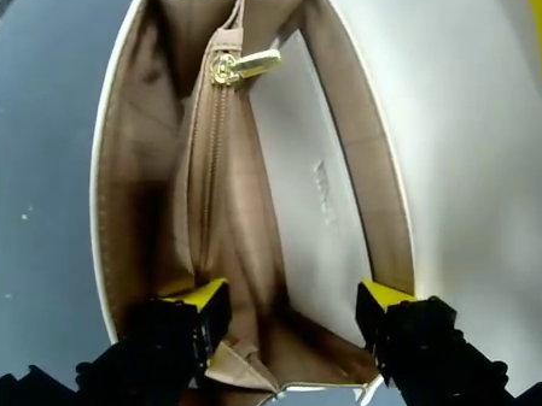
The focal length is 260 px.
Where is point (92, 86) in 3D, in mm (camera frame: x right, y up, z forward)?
(-139, 85, 145)

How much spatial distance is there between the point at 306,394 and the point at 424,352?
22.0 cm

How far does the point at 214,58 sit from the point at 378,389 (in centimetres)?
37.7

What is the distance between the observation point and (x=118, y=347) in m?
0.056

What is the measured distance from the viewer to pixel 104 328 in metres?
0.149

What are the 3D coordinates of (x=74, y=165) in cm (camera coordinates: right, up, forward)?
(-14.3, 2.4, 14.4)

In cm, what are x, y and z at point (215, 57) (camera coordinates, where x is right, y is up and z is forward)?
(-1.9, 4.7, 7.3)

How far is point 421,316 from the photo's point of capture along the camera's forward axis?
67mm

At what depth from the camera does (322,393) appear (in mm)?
217

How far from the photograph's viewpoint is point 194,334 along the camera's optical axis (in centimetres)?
7.0

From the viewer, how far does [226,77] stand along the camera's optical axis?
76 millimetres

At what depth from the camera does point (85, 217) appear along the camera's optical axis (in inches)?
5.81

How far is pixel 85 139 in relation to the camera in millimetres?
146

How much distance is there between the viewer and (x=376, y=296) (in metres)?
0.086
